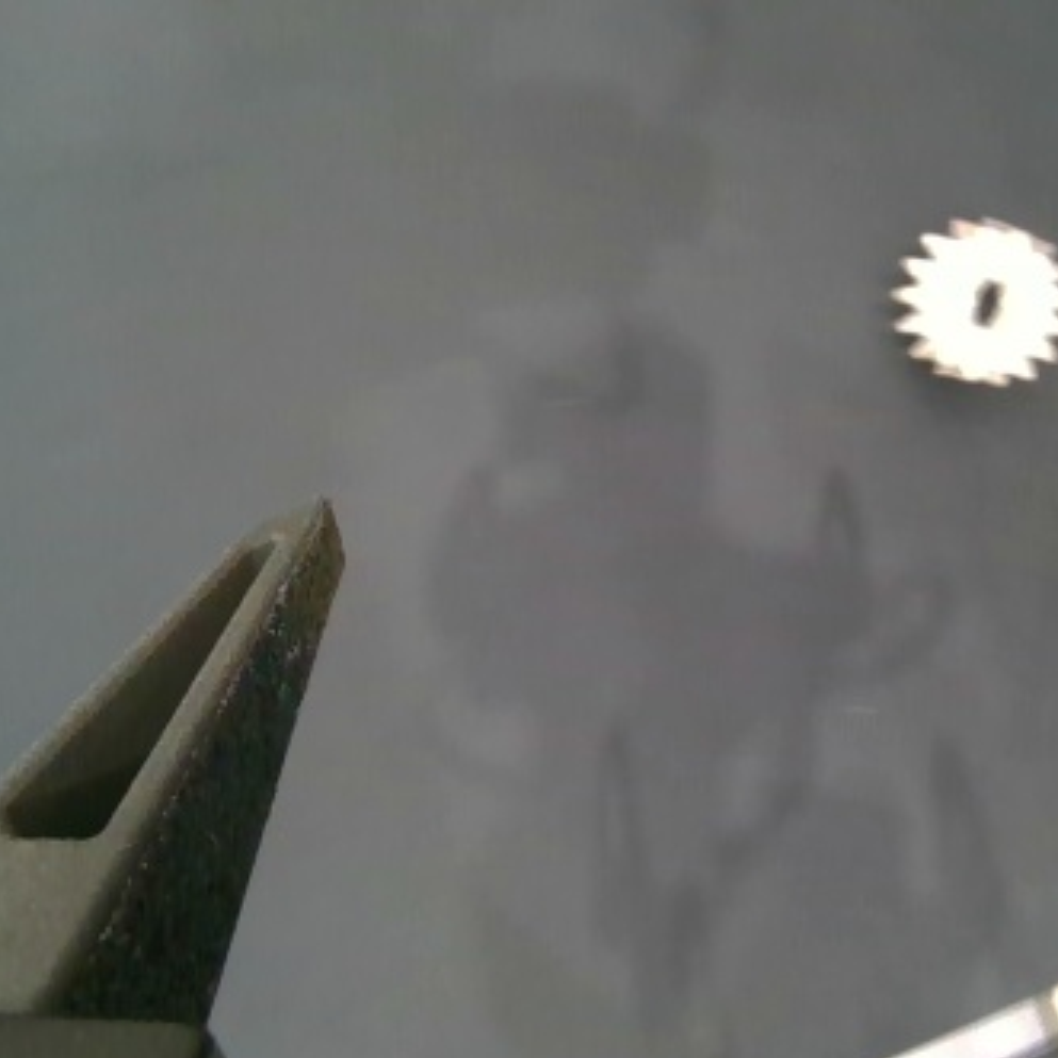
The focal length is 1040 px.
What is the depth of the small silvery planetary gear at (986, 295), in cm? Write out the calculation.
True size ≈ 4.1 cm
Opposite edges: (966, 378), (1004, 226)
Apparent size = sqrt((1004 - 966)^2 + (378 - 226)^2) = 157 px
Distance = focal length * true size / apparent size = 1040 * 4.1 / 157 = 27.2 cm
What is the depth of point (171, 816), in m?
0.08
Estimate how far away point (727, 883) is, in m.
0.34
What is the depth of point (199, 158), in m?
0.28
